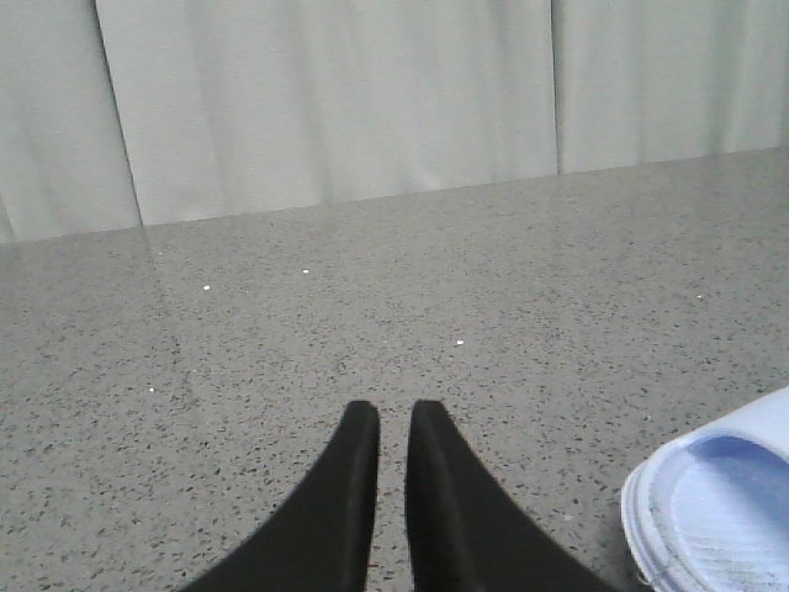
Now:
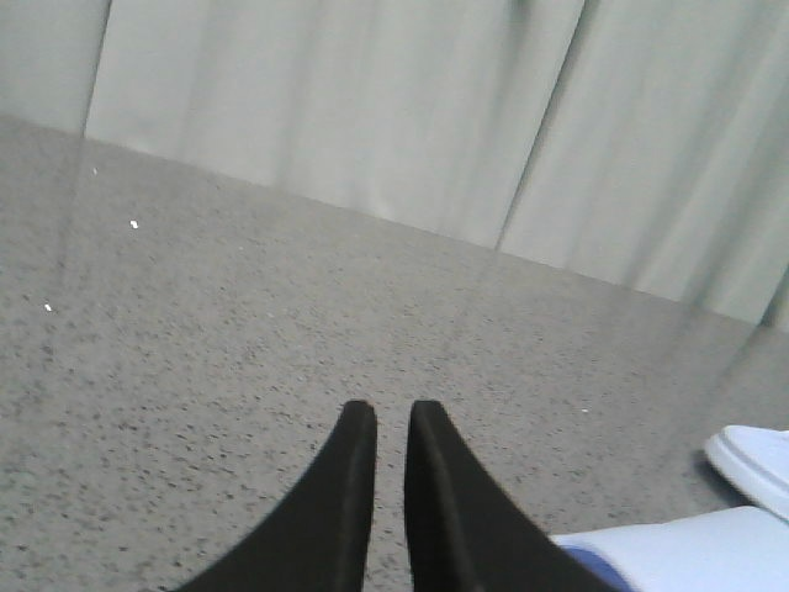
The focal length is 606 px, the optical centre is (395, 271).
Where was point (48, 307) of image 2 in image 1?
[152, 390]
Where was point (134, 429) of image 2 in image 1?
[254, 471]
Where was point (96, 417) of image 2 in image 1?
[218, 472]
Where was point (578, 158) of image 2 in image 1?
[606, 46]
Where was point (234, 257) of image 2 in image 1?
[303, 281]
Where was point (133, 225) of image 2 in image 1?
[206, 288]
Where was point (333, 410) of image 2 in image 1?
[432, 389]
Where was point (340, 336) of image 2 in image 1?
[422, 316]
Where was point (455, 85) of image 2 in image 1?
[452, 32]
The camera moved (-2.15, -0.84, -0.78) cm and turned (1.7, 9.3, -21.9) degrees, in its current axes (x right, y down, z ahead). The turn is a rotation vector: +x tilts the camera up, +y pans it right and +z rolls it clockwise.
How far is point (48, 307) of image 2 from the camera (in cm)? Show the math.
In image 1: (152, 390)
Lens distortion: small
With the camera's turn undone = (152, 390) rotated by (-1.7, -9.3, 21.9) degrees = (-5, 291)
Disparity in x = -5 - 48 = -53 px
Pixels from centre = -5 - 395 = -400 px
Depth = (focal length * move right - pixels from centre * move ahead) / disparity = (606 * (-2.15) - (-400) * (-0.78)) / (-53) = (-1302.9 - 312) / (-53) = -1614.9 / (-53) = 30.5 cm
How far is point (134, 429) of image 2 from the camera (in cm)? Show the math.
In image 1: (254, 471)
Lens distortion: small
With the camera's turn undone = (254, 471) rotated by (-1.7, -9.3, 21.9) degrees = (71, 412)
Disparity in x = 71 - 134 = -63 px
Pixels from centre = 71 - 395 = -324 px
Depth = (focal length * move right - pixels from centre * move ahead) / disparity = (606 * (-2.15) - (-324) * (-0.78)) / (-63) = (-1302.9 - 252.72) / (-63) = -1555.62 / (-63) = 24.7 cm
